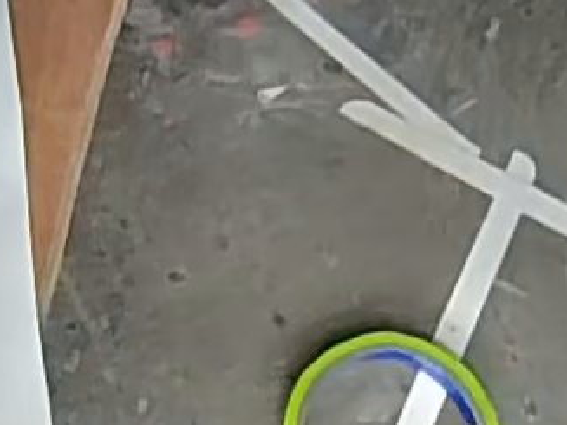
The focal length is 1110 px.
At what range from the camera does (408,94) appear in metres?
0.539

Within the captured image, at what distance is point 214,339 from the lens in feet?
1.618

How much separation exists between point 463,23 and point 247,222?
5.91 inches

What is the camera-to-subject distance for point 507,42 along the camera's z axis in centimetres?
55.4

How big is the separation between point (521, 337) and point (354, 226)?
88 millimetres

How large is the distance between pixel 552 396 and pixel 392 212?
0.106 meters

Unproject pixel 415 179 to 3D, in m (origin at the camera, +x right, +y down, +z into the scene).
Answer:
(0.061, -0.015, 0.526)

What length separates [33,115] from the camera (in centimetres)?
26.0

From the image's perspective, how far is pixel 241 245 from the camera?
0.508 metres

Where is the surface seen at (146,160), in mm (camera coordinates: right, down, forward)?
(-65, -25, 521)

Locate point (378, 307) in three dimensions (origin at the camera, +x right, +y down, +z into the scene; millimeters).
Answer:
(42, 43, 505)

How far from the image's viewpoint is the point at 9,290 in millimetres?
245

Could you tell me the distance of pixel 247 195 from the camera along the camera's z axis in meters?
0.517

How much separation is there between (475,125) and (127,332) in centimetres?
19.2

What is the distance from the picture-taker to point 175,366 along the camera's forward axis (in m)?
0.487

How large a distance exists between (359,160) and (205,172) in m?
0.073

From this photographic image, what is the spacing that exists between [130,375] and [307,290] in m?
0.088

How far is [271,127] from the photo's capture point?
0.531m
